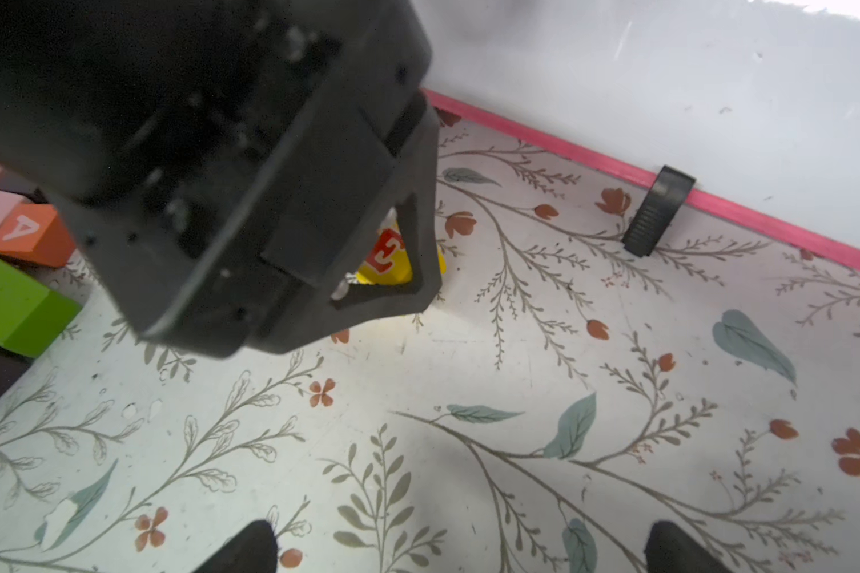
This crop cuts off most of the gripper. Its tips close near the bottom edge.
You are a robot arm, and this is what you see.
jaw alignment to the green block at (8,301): 0.215 m left, then 0.018 m up.
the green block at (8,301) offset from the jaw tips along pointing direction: 0.102 m.
